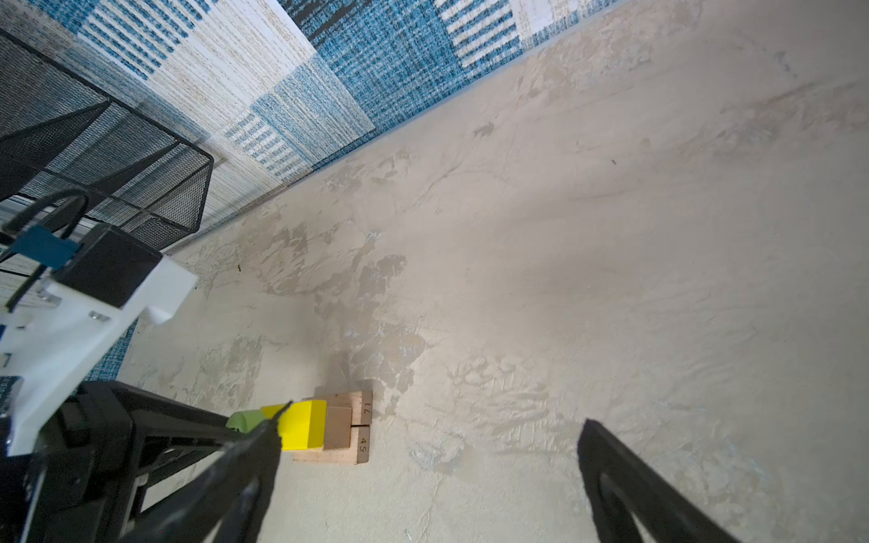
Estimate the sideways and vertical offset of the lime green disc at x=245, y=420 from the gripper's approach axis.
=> left: 127 mm / down: 98 mm
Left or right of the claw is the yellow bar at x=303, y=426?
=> left
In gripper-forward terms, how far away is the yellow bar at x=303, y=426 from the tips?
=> roughly 88 mm
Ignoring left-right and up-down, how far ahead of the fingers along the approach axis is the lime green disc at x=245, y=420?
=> roughly 86 mm
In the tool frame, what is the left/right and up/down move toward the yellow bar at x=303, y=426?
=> left: 89 mm / down: 107 mm
